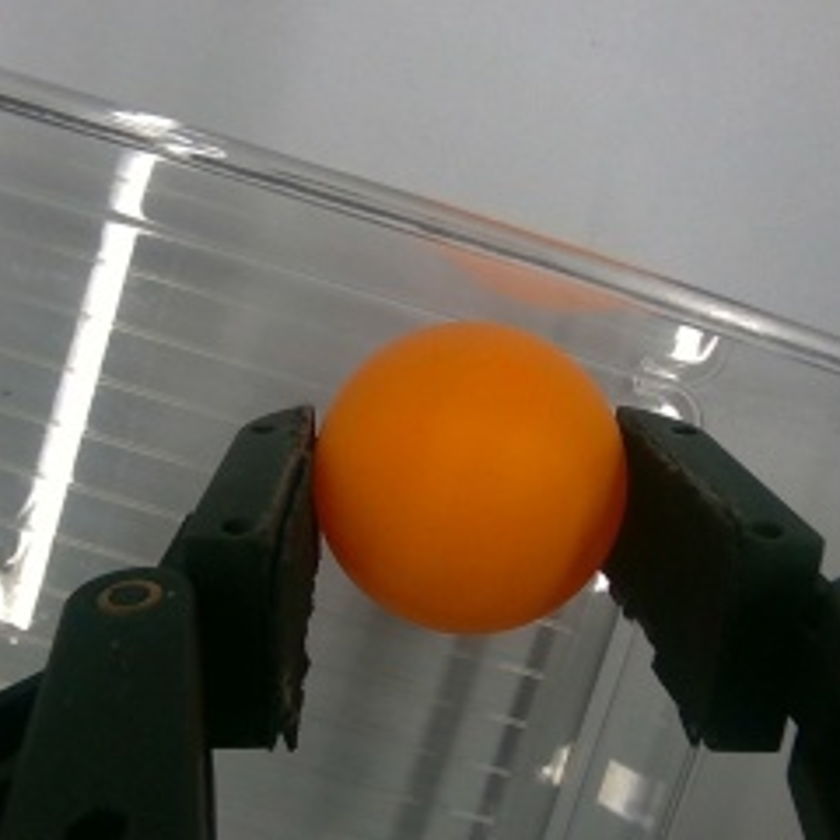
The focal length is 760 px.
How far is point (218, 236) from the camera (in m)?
0.143
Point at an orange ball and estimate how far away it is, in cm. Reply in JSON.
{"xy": [467, 442], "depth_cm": 7.9}
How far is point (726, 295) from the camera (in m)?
0.147
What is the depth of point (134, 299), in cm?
14.3
